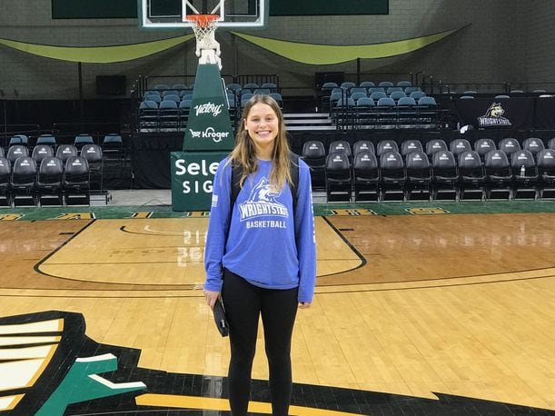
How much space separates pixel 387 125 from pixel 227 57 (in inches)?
296

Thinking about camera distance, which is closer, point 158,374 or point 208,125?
point 158,374

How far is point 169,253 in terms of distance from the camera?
29.0 ft

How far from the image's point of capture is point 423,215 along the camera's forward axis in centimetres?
1193

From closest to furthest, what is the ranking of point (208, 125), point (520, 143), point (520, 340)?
1. point (520, 340)
2. point (208, 125)
3. point (520, 143)

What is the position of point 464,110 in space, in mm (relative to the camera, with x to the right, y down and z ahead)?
(3958, -2068, 16719)

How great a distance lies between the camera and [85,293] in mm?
6875

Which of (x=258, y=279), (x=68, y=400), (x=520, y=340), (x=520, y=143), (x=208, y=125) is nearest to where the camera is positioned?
(x=258, y=279)

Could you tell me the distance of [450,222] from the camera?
11.2 meters

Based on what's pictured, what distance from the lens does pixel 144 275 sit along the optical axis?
7680mm

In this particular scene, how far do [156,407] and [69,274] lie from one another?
12.7ft

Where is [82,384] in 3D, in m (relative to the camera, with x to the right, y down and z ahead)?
(-1.13, 1.02, 4.47)

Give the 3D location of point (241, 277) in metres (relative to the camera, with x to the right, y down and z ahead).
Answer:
(-0.15, 0.29, 3.29)

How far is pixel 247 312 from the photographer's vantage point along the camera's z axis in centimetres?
330

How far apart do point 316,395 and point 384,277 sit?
3370 mm

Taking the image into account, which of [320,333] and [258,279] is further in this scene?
[320,333]

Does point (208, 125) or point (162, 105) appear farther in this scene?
point (162, 105)

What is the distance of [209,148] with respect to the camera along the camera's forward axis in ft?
38.5

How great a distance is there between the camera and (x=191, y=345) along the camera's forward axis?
5.26m

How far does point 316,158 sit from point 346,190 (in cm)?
123

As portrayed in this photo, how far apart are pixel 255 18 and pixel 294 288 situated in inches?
447

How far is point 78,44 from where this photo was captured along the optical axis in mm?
22474

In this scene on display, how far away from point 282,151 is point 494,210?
9.75m
